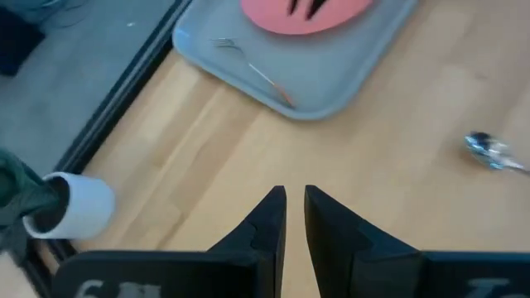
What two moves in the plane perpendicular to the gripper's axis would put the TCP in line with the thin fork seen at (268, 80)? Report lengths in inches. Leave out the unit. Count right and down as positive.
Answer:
(-0.4, -0.6)
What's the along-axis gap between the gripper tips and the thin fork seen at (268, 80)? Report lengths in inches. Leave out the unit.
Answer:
13.4
